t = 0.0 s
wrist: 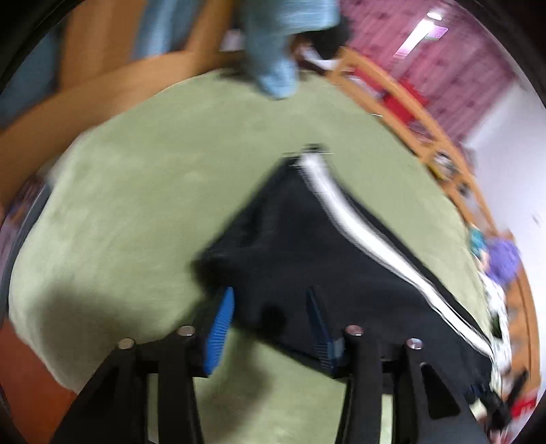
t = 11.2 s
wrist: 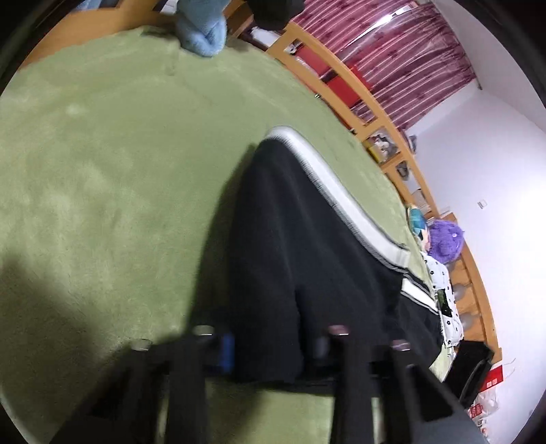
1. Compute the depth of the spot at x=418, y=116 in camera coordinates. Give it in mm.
1818 mm
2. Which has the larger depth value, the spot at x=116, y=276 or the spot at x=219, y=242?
the spot at x=219, y=242
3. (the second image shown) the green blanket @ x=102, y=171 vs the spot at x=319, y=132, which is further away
the spot at x=319, y=132
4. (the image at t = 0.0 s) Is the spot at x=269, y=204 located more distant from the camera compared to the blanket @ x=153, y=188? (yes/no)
yes
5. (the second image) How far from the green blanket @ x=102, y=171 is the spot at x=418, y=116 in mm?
3016 mm
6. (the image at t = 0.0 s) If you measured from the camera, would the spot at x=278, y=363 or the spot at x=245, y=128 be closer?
the spot at x=278, y=363
